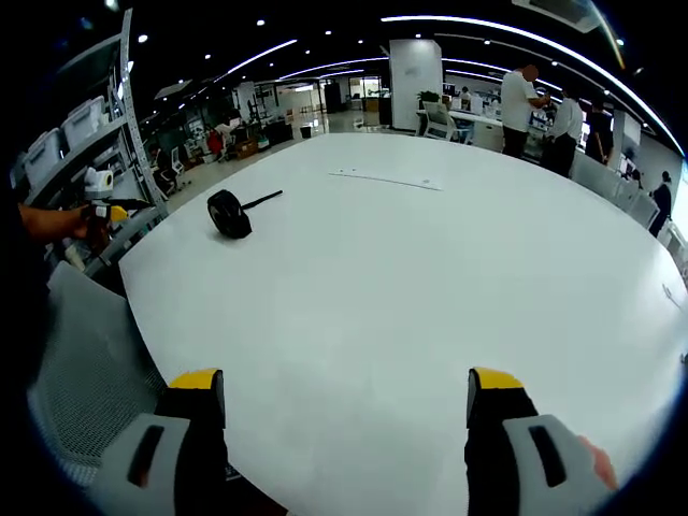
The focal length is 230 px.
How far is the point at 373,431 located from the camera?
155mm

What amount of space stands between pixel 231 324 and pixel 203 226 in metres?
0.34

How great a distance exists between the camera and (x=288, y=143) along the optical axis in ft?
14.05

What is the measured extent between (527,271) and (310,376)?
328 millimetres

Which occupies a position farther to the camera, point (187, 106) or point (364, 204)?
point (187, 106)

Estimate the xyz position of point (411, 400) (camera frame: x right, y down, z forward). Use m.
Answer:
(0.057, 0.121, 0.172)

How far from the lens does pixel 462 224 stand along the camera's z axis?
359 mm

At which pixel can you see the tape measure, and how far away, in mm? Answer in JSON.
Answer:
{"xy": [228, 214], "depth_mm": 369}

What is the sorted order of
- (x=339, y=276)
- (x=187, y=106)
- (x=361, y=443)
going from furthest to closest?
1. (x=187, y=106)
2. (x=339, y=276)
3. (x=361, y=443)

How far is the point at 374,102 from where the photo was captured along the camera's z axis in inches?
190.99

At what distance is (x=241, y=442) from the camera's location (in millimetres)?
146

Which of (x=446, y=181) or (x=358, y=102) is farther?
(x=358, y=102)

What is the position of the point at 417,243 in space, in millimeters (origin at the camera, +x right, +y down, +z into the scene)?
(106, -34, 331)

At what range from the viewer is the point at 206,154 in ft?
13.22

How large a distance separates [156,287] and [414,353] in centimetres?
44.8

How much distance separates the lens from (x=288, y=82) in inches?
180.08

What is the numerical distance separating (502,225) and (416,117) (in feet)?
18.11

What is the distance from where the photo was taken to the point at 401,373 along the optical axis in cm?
19.4

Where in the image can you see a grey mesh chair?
(86,366)
